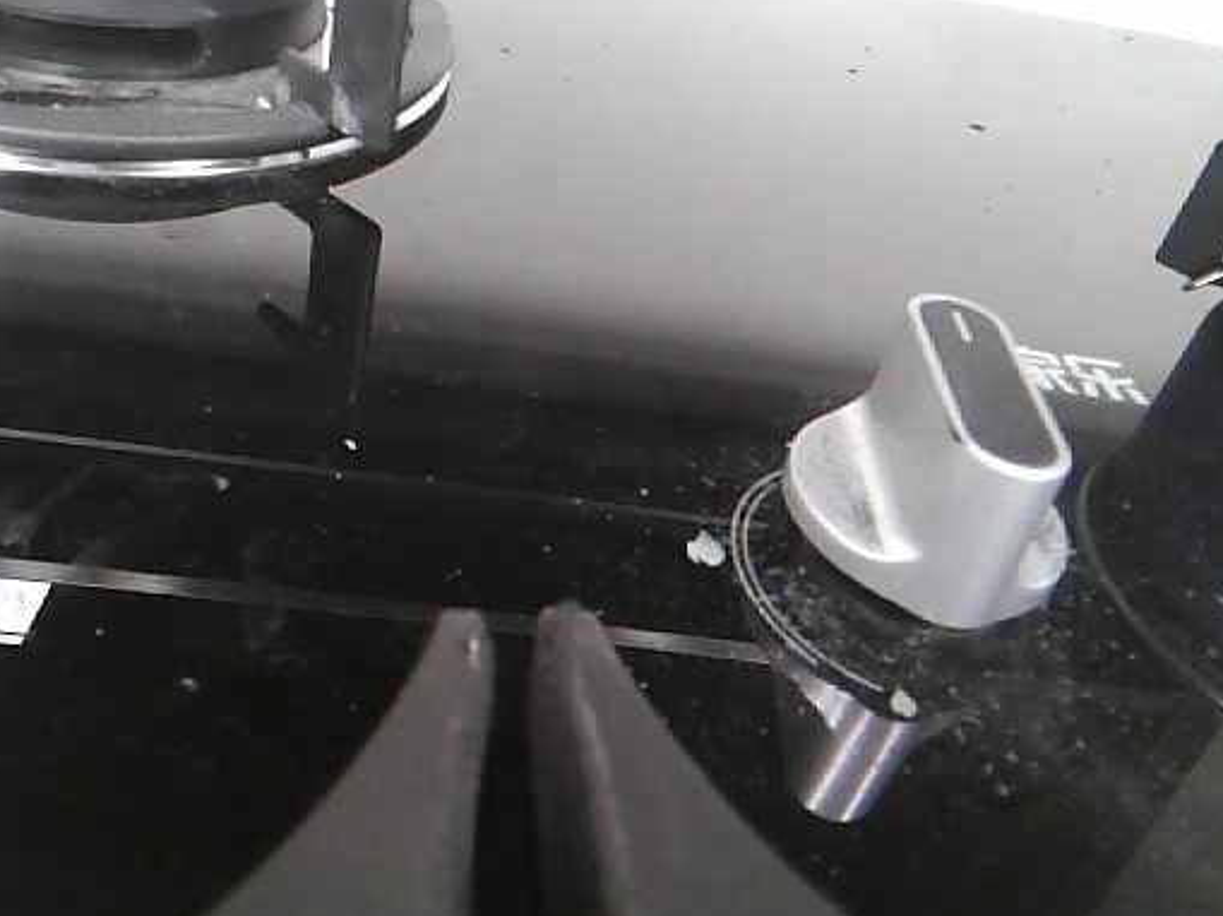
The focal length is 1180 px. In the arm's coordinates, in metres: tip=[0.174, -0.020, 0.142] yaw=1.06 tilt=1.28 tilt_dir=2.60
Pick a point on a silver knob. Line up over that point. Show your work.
Silver knob: at (921, 486)
Where the gripper would land: (462, 895)
Offset right in the image ≈ 0.060 m
Offset up in the image ≈ 0.051 m
Image right, in the arm's axes = (cos(yaw), sin(yaw)) = (cos(1.06), sin(1.06)) = (0.489, 0.872)
Image up, in the arm's axes = (-sin(yaw), cos(yaw)) = (-0.872, 0.489)
Move = offset right × image right + offset up × image up = 0.060 × (0.489, 0.872) + 0.051 × (-0.872, 0.489) = (-0.015, 0.077) m
New position = tip + move = (0.174, -0.020) + (-0.015, 0.077) = (0.159, 0.057) m
Distance to move = √((-0.015)² + 0.077²) = 0.078 m
Already lined up (within 0.02 m)? 0.078 ≥ 0.02, so no
